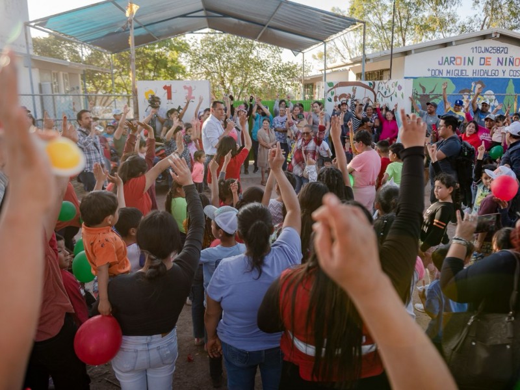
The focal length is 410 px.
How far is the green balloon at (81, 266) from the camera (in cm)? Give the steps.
Opposite edges: (77, 254), (88, 282)
Real size ≈ 23.9 cm
Apparent size = √((88 − 77)² + (282 − 254)²) = 30 px
Depth = focal length × real size / apparent size = 410 × 23.9 / 30 = 326.6 cm
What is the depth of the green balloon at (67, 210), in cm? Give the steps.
Opposite edges: (67, 200), (67, 221)
Real size ≈ 19.8 cm
Apparent size = 221 − 200 = 21 px
Depth = focal length × real size / apparent size = 410 × 19.8 / 21 = 386.6 cm
